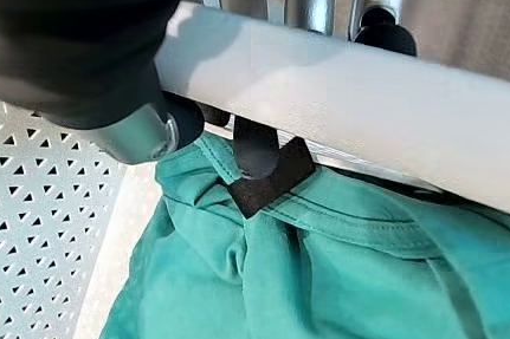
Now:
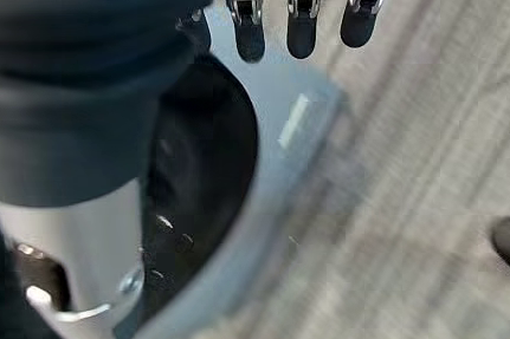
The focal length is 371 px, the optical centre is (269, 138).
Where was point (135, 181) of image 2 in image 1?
on the gripper
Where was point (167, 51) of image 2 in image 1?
on the gripper
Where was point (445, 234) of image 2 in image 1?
out of view
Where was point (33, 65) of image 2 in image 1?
on the gripper
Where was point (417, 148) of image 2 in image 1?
hidden
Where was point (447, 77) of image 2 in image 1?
out of view
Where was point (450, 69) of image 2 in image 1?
out of view
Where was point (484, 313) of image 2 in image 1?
out of view
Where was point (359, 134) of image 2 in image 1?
hidden
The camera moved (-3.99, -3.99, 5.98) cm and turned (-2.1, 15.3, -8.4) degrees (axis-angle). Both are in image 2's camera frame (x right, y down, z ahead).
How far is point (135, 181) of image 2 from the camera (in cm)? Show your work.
Same point in image 1: it moves with the camera, so can't triangulate
Estimated depth ≈ 8.2 cm
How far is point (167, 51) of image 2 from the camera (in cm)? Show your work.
Same point in image 1: it moves with the camera, so can't triangulate
Estimated depth ≈ 6.9 cm
